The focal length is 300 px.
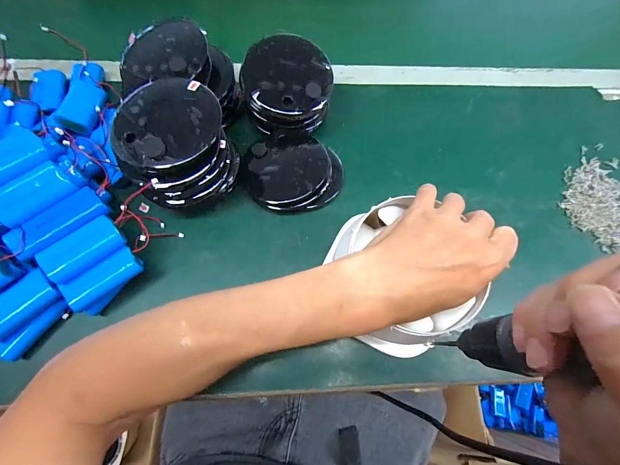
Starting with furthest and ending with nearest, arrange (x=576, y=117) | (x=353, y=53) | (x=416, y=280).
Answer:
(x=353, y=53) > (x=576, y=117) > (x=416, y=280)

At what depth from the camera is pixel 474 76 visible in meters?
0.46

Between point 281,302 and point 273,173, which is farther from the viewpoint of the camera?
point 273,173

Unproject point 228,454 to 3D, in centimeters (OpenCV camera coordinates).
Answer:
(-10.8, 29.5, 39.6)

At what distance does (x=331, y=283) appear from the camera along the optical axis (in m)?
0.20

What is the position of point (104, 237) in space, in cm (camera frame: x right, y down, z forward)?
(-19.2, 0.5, 27.9)

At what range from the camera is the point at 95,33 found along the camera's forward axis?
85.8 centimetres

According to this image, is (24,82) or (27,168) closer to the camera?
(27,168)

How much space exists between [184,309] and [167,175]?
0.14 meters

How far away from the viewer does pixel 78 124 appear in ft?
1.14

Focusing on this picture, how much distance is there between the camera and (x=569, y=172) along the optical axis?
398 mm

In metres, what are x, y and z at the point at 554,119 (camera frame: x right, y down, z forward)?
(0.359, -0.165, 0.438)

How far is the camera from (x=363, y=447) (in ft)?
1.39

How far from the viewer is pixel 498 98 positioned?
1.461 ft

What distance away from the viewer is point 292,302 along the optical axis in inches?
7.81

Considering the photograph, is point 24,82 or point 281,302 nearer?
point 281,302

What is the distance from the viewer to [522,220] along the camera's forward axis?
0.39 m

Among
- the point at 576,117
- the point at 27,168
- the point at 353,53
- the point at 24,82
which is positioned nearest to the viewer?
the point at 27,168

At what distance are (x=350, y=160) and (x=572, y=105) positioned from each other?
361 millimetres

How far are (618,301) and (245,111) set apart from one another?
367mm

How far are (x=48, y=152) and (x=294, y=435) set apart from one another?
450 millimetres

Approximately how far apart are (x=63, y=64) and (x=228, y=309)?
0.51m

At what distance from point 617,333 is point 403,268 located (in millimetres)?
104
